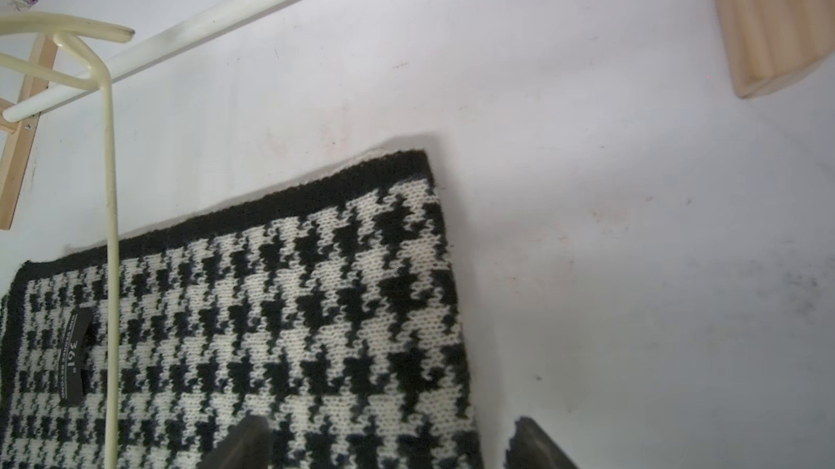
The gap from the gripper tips to the black-and-white houndstooth knitted scarf is around 8.1 cm.
